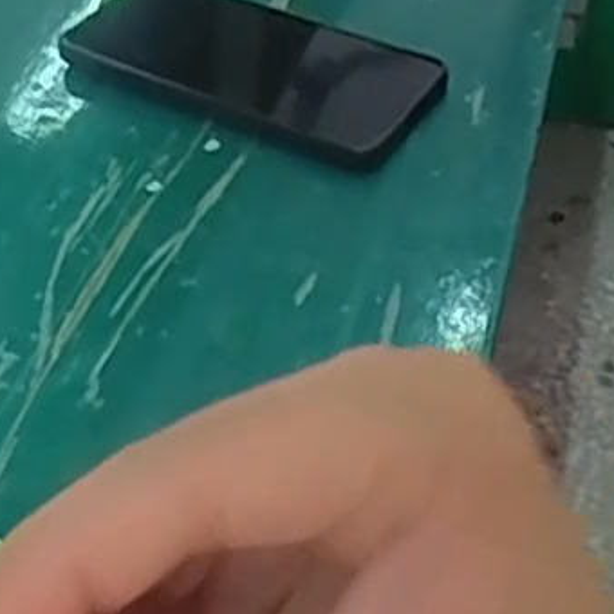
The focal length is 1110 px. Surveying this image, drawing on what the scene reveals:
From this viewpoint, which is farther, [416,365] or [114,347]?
[114,347]

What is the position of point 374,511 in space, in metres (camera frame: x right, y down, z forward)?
(0.009, 0.027, 0.151)

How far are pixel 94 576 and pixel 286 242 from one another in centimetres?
28.2

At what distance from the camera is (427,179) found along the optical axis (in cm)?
44.5

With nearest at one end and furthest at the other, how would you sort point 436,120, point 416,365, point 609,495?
point 416,365 → point 436,120 → point 609,495

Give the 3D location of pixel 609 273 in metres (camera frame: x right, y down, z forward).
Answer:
(0.401, -0.045, 1.498)

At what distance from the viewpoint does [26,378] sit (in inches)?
14.60

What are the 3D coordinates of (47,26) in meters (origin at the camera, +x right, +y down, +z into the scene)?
(-0.128, -0.138, 0.532)

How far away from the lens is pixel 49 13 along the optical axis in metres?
0.543

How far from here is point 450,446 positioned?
156 millimetres

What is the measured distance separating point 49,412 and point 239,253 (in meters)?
0.097

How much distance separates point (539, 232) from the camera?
1.548 metres

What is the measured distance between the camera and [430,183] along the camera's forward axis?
44.3 centimetres

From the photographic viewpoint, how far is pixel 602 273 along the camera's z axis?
1.502 metres

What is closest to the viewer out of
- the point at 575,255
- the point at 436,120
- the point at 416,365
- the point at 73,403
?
the point at 416,365

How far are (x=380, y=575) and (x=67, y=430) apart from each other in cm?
21.4

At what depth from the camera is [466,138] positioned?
1.518ft

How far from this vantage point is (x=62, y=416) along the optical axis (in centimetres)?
35.8

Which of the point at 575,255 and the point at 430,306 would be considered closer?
the point at 430,306

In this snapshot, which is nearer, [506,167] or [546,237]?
[506,167]

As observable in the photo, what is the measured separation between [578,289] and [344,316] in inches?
45.32

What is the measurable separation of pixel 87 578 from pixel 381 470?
4.1 centimetres

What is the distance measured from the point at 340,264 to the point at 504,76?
13.7 cm
